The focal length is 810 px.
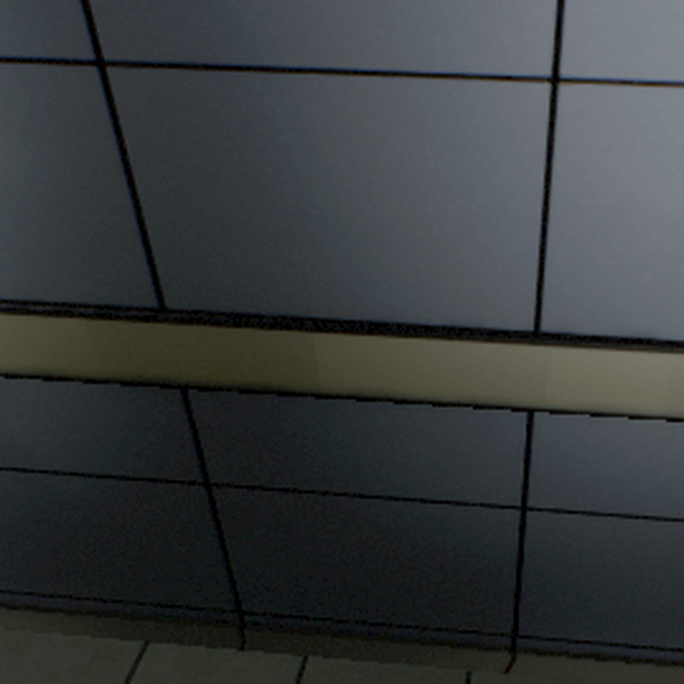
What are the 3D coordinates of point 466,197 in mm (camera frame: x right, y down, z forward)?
(248, -261, 1620)

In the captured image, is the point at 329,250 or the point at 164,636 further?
the point at 164,636

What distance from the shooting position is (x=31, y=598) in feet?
8.32

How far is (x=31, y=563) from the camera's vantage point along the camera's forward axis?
2448 millimetres

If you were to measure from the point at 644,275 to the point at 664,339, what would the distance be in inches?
6.0

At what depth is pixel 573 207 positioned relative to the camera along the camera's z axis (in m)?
1.58

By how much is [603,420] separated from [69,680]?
5.71ft

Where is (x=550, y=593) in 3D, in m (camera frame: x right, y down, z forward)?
(0.57, 0.69, 2.08)

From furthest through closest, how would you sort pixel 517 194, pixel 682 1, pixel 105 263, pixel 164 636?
1. pixel 164 636
2. pixel 105 263
3. pixel 517 194
4. pixel 682 1

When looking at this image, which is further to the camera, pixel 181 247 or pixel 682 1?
pixel 181 247

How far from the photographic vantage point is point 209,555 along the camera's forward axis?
2.28 m

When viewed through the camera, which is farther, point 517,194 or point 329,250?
point 329,250

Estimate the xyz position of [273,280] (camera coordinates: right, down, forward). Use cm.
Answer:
(-13, -11, 181)

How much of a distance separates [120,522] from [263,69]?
127 cm

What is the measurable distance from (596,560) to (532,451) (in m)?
0.39

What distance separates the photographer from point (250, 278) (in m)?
1.82

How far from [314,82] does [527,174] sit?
0.41 m

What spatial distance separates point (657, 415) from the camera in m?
1.68

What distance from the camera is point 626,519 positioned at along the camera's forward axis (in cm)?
190

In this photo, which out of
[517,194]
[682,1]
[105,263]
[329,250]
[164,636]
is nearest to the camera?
[682,1]

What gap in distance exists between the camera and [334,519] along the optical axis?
2.11 metres

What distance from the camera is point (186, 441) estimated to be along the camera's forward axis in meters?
2.08

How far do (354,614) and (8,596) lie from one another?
1.08 metres
